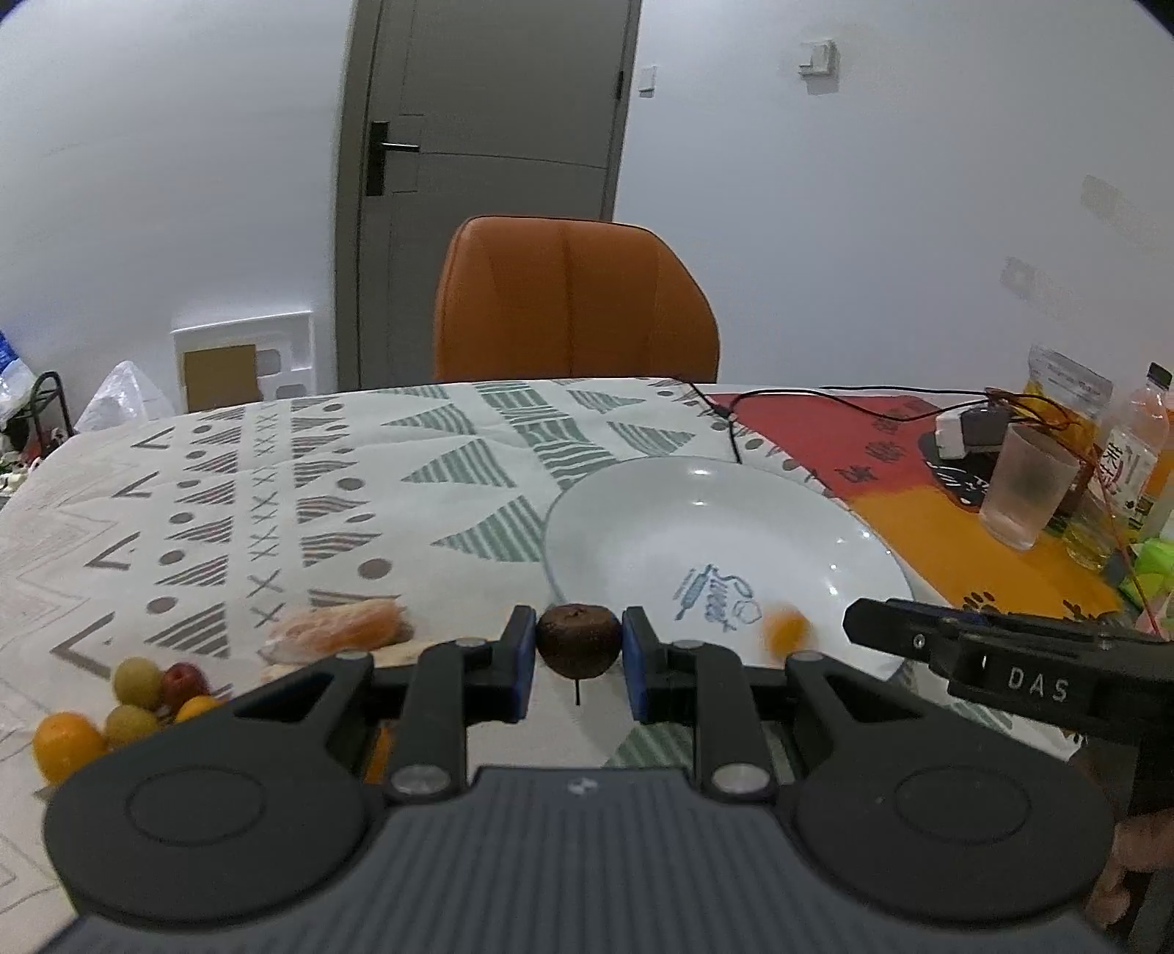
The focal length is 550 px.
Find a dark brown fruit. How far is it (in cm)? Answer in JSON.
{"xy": [577, 637], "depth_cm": 13.2}
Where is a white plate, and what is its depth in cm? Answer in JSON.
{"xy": [711, 544], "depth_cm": 33.1}
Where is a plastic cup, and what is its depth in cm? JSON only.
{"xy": [1033, 475], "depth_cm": 36.2}
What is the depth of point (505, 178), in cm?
145.2
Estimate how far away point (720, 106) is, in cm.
108.9
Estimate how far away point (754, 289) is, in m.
1.15
